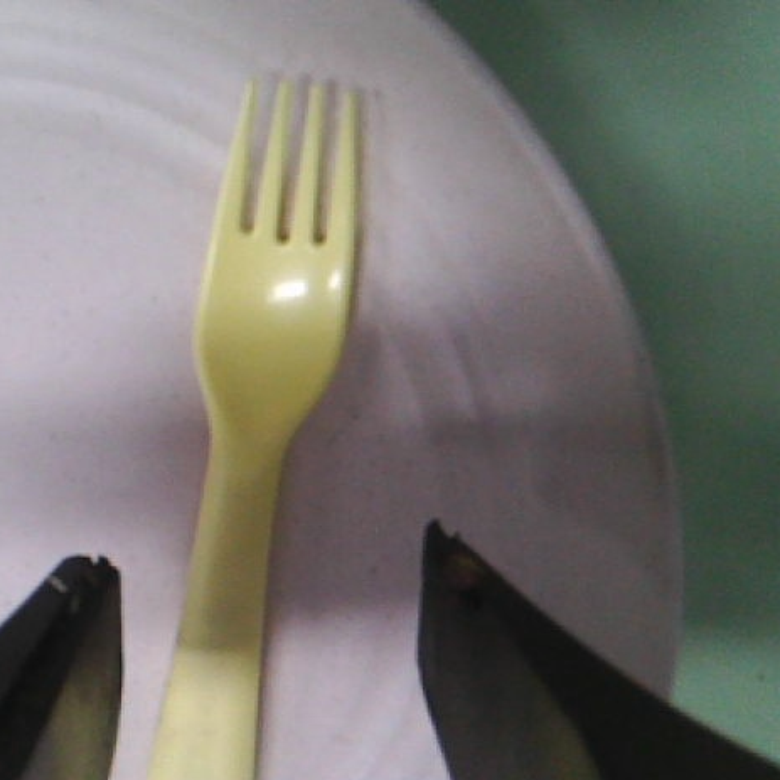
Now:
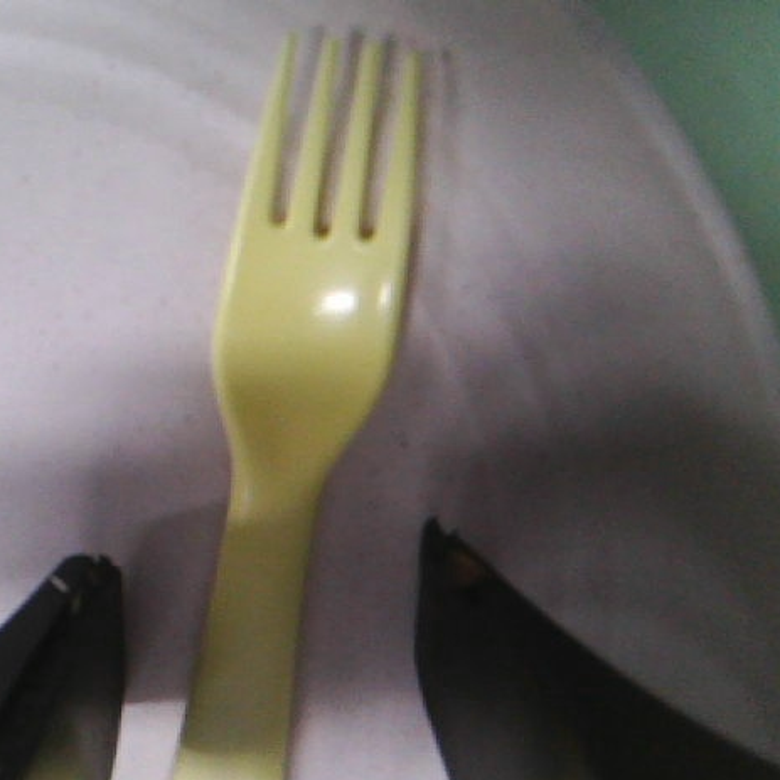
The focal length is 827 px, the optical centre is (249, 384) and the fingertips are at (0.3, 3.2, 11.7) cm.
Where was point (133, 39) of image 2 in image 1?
[129, 83]
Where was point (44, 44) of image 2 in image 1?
[56, 87]
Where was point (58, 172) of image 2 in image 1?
[67, 192]
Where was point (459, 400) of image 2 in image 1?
[399, 378]
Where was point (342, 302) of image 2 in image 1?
[301, 297]
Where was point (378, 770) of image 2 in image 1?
[341, 703]
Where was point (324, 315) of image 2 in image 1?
[287, 308]
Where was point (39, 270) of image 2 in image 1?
[51, 274]
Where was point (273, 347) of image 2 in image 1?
[243, 334]
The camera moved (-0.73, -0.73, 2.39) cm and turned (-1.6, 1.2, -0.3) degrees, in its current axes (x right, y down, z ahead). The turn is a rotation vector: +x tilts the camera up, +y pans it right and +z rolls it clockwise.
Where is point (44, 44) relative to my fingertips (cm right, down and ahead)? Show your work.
In image 1: (56, 87)
Lens distortion: small
Corrected for the turn = (56, 87) rotated by (1.6, -1.2, 0.3) degrees = (37, 58)
Parallax in y = 58 − 44 = 14 px
Pixels from centre = 58 − 384 = -326 px
Depth = (focal length × move down − pixels from centre × move ahead) ÷ parallax = (827 × (-0.73) − (-326) × 2.39) ÷ 14 = (-603.71 − (-779.14)) ÷ 14 = 175.43 ÷ 14 = 12.5 cm
Right of the camera = (x − centre x) × depth ÷ focal length = (44 − 249) × 12.5 ÷ 827 = -3.1 cm
Down from the camera = (y − centre y) × depth ÷ focal length = (44 − 384) × 12.5 ÷ 827 = -5.1 cm
From the fingertips = (right, down, depth) − fingertips = (-3.1, -5.1, 12.5) − (0.3, 3.2, 11.7) = (-3.4, -8.3, 0.8) cm
If I closed now, would that point be between the fingertips? no
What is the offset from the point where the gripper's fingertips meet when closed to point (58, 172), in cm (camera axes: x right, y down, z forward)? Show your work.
In image 1: (67, 192)
Lens distortion: small, but the point shifts too little to triangulate reliably
Depth ≈ 12.2 cm
Right of the camera = (x − centre x) × depth ÷ focal length = (58 − 249) × 12.2 ÷ 827 = -2.8 cm
Down from the camera = (y − centre y) × depth ÷ focal length = (172 − 384) × 12.2 ÷ 827 = -3.1 cm
From the fingertips = (right, down, depth) − fingertips = (-2.8, -3.1, 12.2) − (0.3, 3.2, 11.7) = (-3.1, -6.3, 0.5) cm
If I closed now, would that point be between the fingertips? no
